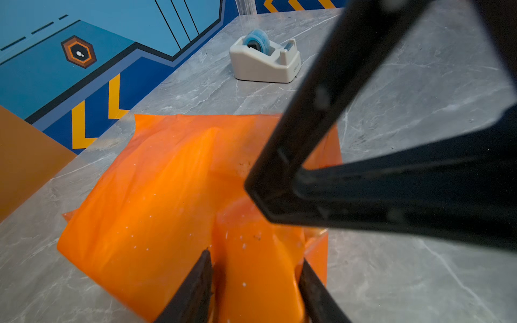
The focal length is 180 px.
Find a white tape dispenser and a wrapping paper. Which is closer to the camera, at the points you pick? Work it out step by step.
White tape dispenser: at (264, 60), depth ≈ 29.0 cm
Wrapping paper: at (157, 196), depth ≈ 12.4 cm
Comparison: 12.4 < 29.0
Closer: wrapping paper
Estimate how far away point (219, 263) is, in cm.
8.8
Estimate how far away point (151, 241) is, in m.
0.112
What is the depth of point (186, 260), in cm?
9.9
